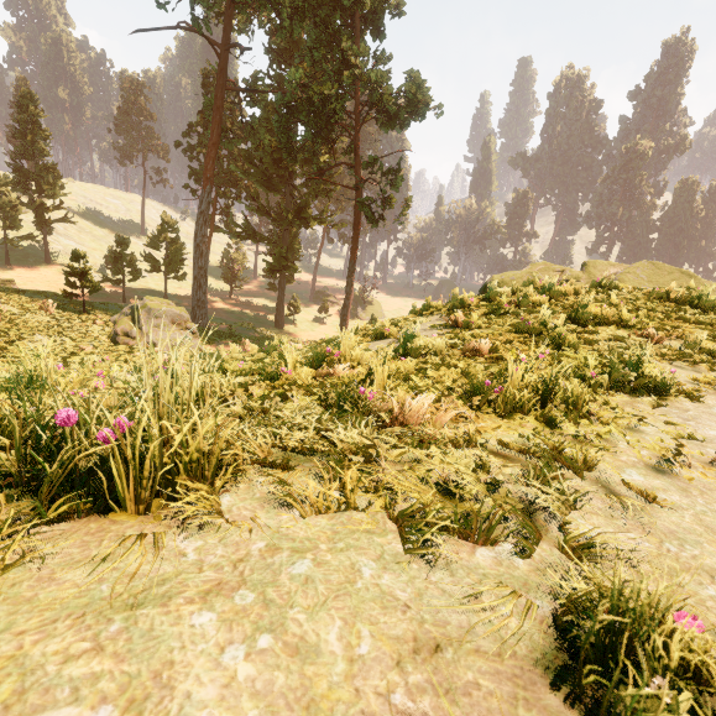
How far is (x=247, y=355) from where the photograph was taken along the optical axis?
10.9 meters

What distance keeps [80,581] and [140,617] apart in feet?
0.55

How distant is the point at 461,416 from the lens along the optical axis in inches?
106

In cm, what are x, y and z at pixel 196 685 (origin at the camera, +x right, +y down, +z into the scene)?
(-26, 52, 64)

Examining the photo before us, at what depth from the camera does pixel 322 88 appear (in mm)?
23690

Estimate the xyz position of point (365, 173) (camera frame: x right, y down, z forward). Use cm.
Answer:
(136, -3036, 6547)

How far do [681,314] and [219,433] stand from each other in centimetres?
866

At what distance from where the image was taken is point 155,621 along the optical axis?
2.48ft

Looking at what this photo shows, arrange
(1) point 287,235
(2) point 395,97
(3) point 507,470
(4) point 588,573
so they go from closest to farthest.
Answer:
(4) point 588,573 → (3) point 507,470 → (2) point 395,97 → (1) point 287,235

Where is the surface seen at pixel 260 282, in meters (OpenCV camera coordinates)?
(-18.11, -14.05, 74.75)

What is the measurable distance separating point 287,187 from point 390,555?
42729 mm

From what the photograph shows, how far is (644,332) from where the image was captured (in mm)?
6094

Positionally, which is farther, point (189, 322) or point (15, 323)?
point (189, 322)

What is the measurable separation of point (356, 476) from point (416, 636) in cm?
65

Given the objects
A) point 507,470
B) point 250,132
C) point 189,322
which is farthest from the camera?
point 250,132

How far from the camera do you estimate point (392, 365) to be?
3.85 metres

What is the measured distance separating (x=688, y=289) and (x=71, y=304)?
99.3ft

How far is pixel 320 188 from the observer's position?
3798 centimetres

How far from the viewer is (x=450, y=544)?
1.18 meters

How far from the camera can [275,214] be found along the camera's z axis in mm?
42727

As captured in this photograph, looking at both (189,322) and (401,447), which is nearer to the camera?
(401,447)

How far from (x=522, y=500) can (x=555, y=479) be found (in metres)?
0.35

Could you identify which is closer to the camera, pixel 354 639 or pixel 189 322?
pixel 354 639
